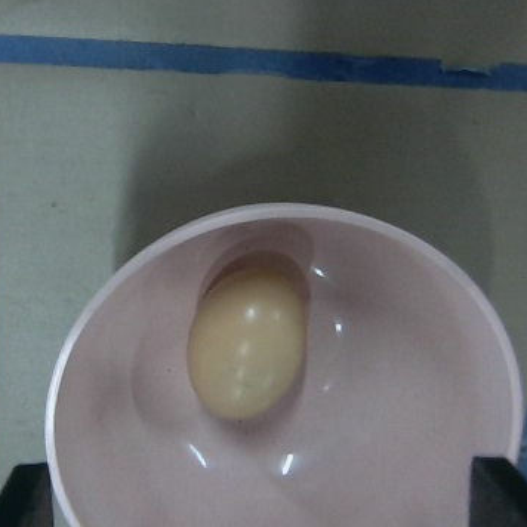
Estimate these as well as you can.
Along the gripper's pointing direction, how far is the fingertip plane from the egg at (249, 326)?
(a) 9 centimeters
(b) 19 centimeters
(a) 9 centimeters

